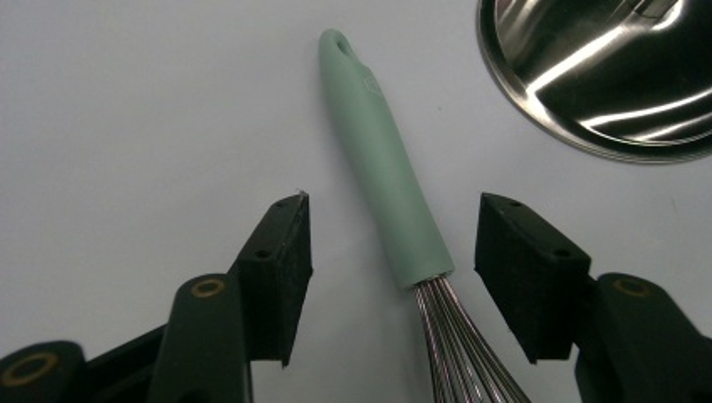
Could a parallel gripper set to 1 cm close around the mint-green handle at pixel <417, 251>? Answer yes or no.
no
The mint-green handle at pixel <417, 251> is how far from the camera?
13.0 cm
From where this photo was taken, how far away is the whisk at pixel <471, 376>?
12.1 cm
